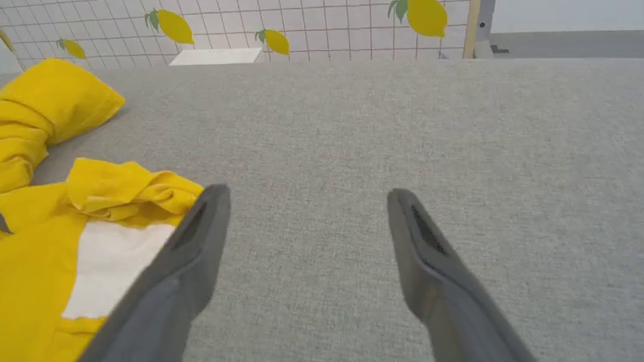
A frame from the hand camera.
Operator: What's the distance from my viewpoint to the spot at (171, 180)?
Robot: 24 cm
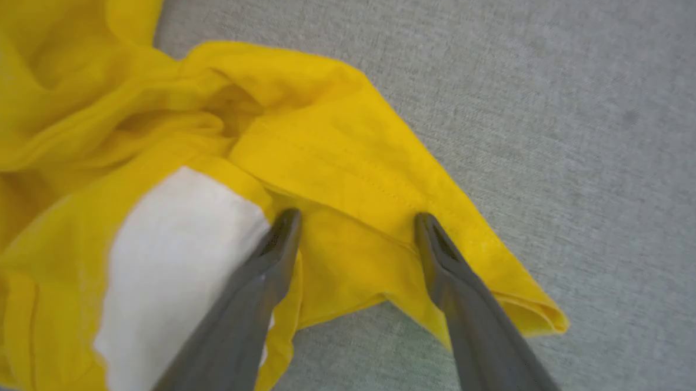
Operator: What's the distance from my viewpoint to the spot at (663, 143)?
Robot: 10 cm
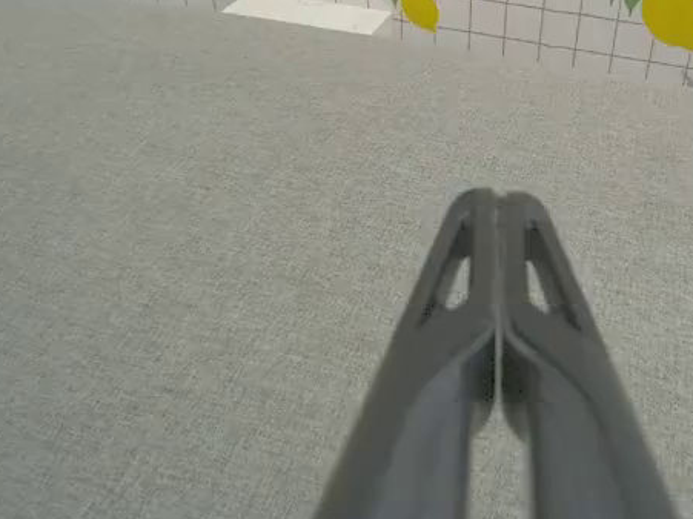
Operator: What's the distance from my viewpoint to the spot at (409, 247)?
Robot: 32 cm
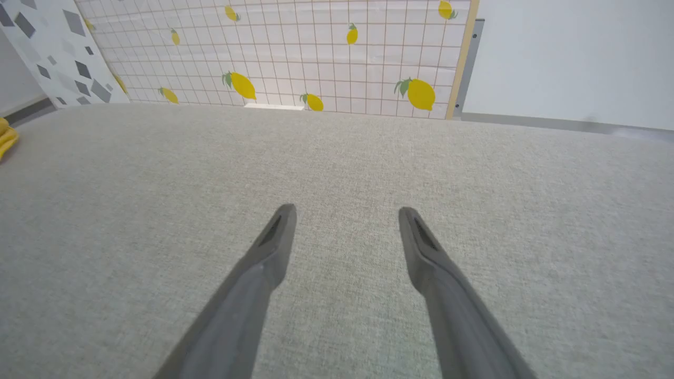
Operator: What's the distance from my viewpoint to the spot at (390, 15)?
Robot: 64 cm
